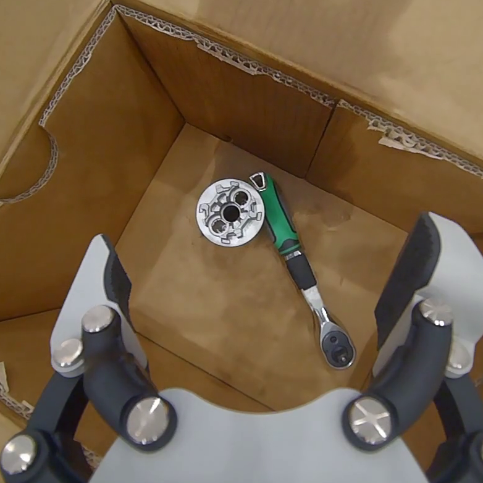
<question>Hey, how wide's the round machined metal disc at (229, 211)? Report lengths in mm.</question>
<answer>The round machined metal disc at (229, 211): about 59 mm.</answer>
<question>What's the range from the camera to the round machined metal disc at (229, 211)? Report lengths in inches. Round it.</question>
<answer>Roughly 10 in from the viewpoint.</answer>
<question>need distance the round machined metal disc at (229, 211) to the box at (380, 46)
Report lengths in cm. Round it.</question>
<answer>About 17 cm apart.</answer>
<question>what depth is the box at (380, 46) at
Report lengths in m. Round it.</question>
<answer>The box at (380, 46) sits about 0.15 m away.</answer>
